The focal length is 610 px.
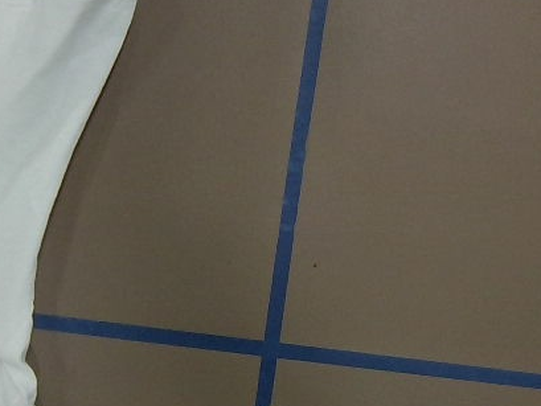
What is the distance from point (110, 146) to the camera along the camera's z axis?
385 mm

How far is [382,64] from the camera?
1.251ft

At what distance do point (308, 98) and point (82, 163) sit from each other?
0.145 m

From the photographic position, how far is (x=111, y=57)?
1.250 ft

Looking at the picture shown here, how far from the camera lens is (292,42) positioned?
0.382 meters

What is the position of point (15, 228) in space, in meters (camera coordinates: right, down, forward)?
(-0.155, 0.016, 0.380)

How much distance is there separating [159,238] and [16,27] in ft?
0.505

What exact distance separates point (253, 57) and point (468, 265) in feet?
0.615

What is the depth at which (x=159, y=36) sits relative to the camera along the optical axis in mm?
384

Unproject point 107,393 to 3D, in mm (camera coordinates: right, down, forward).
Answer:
(-102, 120, 385)

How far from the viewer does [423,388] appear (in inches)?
15.02

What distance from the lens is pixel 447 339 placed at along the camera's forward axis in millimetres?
381

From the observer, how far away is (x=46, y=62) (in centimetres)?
37.8

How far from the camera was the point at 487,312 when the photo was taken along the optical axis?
381 millimetres

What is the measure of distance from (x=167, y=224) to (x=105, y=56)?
108 millimetres

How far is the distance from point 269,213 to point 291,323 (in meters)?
0.071

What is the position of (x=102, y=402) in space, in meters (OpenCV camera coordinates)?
(-0.106, 0.126, 0.385)

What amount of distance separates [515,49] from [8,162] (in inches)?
12.56
